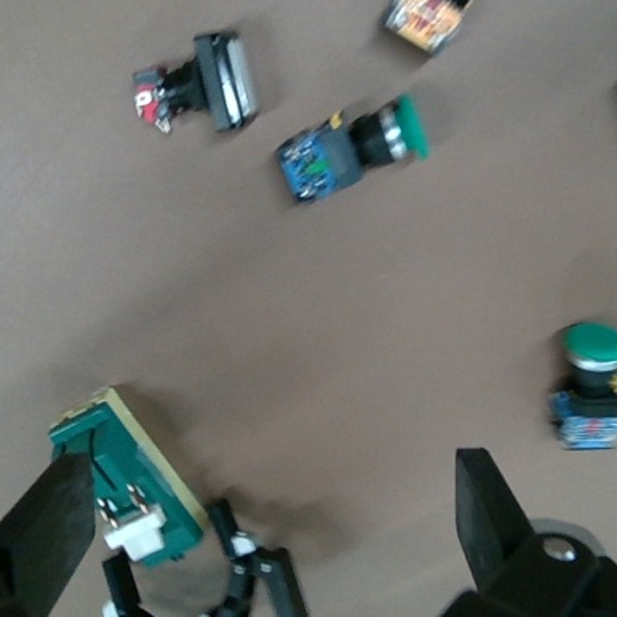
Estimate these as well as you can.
Input: Which way should you move, and how far in each direction, so you point directly at the switch near 128,483 in m? Round it. Answer in a sentence.
Output: The offset is 0.10 m to the left and 0.12 m down.
Input: Determine the axial distance between the fingertips and the switch near 128,483. I need it in m. Round it. Tell me briefly.
Output: Approx. 0.21 m.
